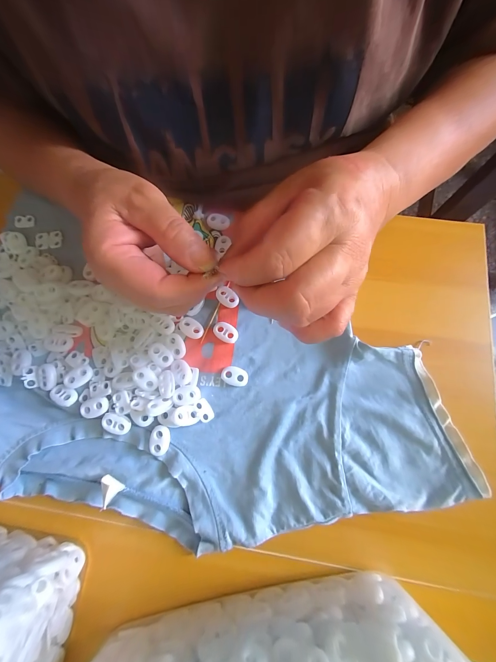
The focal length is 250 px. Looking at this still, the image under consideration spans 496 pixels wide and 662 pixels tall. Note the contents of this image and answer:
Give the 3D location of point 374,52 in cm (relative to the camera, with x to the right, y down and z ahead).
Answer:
(7.6, -16.6, 14.9)

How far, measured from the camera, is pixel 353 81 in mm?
159

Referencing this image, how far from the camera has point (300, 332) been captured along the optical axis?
0.510ft

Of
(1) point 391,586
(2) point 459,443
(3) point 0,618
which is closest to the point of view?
(3) point 0,618

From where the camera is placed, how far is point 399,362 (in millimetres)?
205

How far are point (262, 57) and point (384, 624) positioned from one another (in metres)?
0.33

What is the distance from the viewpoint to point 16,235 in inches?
9.49

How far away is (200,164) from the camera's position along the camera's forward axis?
7.81 inches

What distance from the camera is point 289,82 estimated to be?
0.16 meters

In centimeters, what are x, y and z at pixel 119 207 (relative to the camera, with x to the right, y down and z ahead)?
(-7.4, -7.1, 14.4)

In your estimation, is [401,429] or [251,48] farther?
[401,429]

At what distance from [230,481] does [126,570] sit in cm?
10.2

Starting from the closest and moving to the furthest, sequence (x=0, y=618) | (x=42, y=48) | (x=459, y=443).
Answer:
1. (x=0, y=618)
2. (x=42, y=48)
3. (x=459, y=443)

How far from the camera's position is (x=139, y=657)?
143mm

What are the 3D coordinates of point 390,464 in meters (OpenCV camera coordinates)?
(0.109, 0.102, 0.191)

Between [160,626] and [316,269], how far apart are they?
242 mm

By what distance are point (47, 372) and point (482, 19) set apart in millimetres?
400

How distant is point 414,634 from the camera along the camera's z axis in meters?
0.13

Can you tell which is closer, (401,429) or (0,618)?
(0,618)

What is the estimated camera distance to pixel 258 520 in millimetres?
179

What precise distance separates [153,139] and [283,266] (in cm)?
15.3

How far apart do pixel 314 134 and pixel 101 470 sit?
30.1cm
